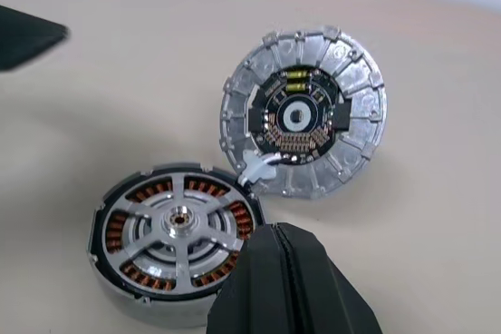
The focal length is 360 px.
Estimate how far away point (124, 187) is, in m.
0.204
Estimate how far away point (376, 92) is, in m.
0.179
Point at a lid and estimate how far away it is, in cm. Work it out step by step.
Location: (303, 112)
Edge pixels: (303, 31), (303, 197)
Apparent size = 197 − 31 = 166 px
True size ≈ 8.8 cm
Distance from the camera = focal length × true size ÷ apparent size = 360 × 8.8 ÷ 166 = 19.1 cm
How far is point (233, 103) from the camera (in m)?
0.212
